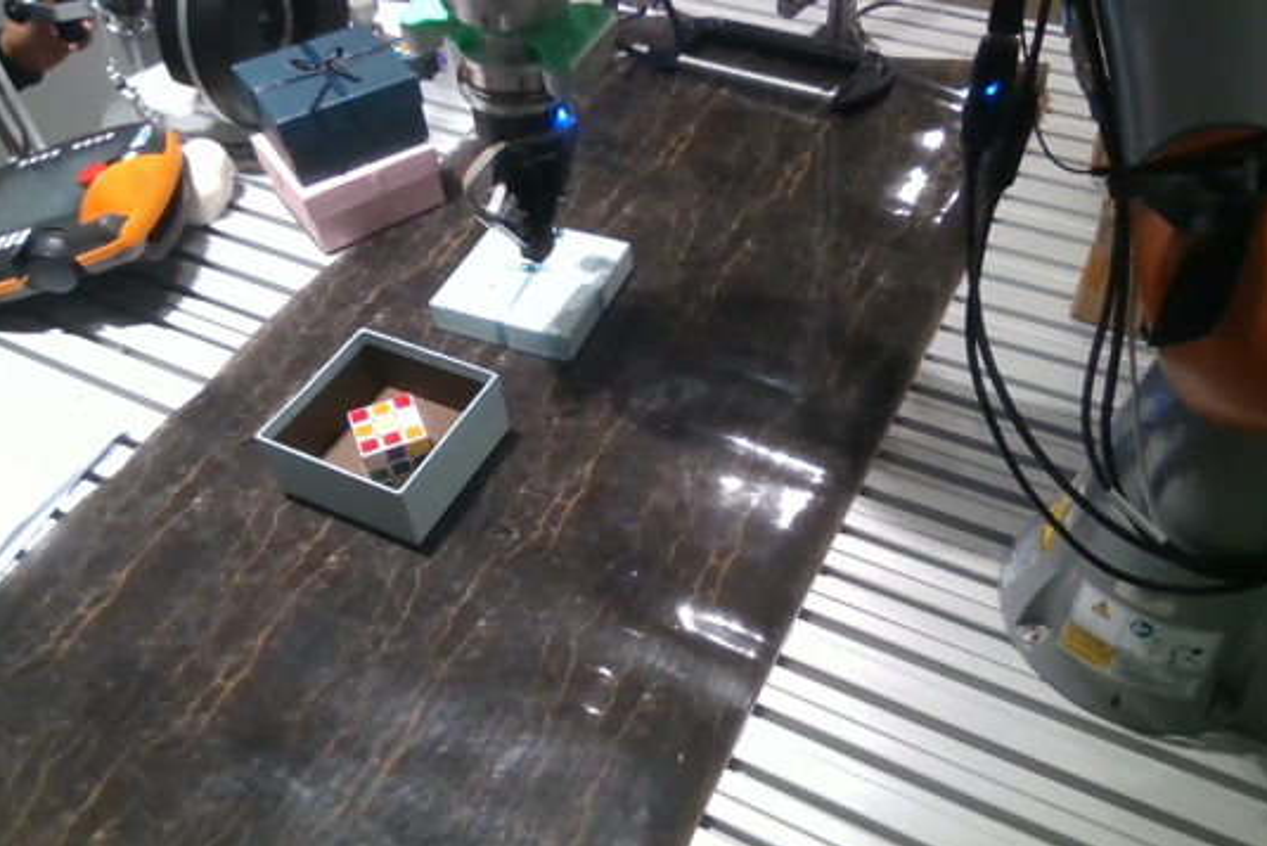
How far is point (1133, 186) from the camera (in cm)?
51.0
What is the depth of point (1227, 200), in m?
0.48
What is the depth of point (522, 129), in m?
0.83
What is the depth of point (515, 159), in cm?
86.2
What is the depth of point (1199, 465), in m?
0.55
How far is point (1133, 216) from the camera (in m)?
0.51
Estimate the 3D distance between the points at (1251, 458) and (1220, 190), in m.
0.13
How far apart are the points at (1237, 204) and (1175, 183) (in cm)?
2.8
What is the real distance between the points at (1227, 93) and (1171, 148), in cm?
3.2
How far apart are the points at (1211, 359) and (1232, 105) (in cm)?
11.2
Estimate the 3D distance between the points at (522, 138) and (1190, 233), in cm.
51.4
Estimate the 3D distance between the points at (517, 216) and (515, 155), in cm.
5.6
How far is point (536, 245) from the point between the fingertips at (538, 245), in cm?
2.3
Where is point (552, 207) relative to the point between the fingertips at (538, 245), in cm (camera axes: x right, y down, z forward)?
1.6, -2.8, -3.2
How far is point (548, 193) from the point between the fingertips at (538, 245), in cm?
6.1
